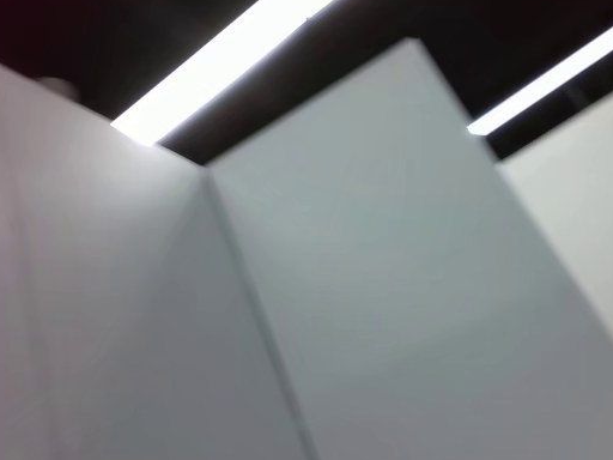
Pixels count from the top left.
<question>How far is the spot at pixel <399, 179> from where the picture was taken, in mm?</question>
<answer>about 1068 mm</answer>
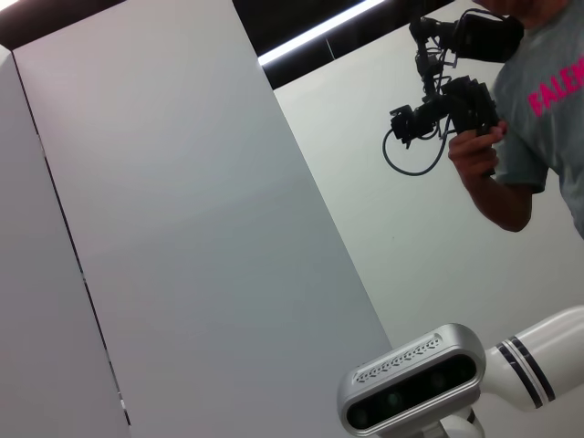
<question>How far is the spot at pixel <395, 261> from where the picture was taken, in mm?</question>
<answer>about 2662 mm</answer>
